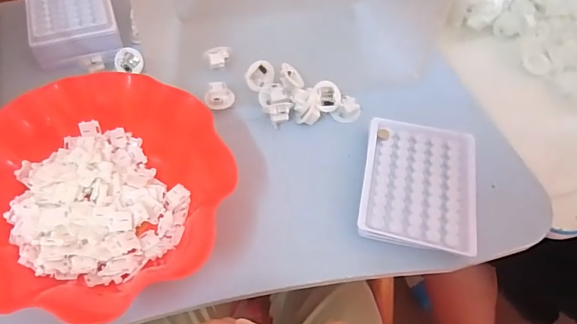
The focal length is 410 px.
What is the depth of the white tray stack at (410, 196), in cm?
38.3
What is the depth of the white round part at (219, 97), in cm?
44.0
